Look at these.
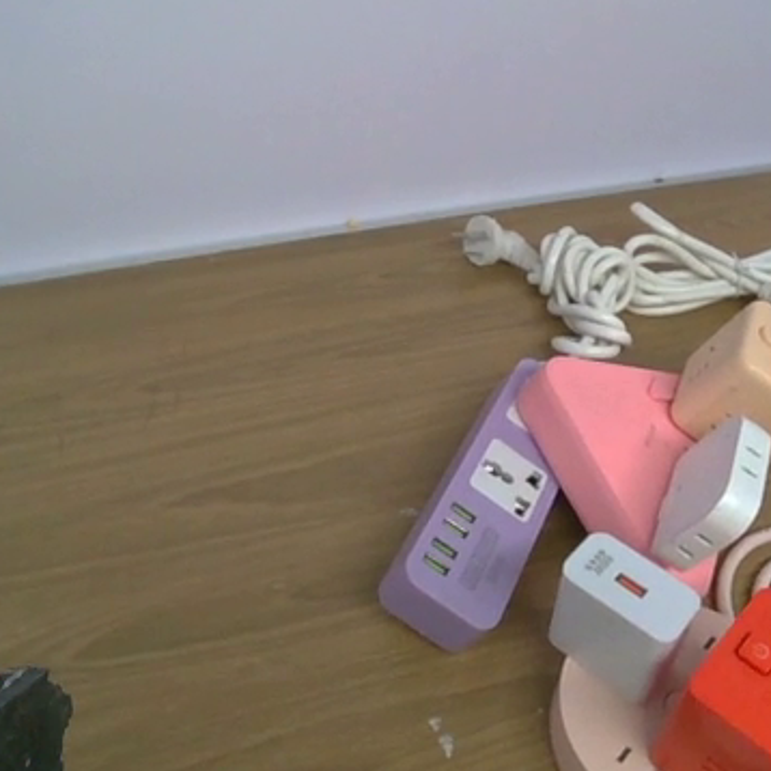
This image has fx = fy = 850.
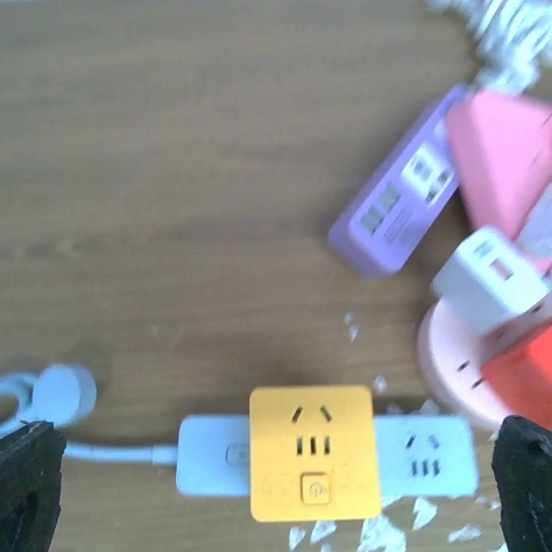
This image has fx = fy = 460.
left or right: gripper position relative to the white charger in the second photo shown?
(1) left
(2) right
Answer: 1
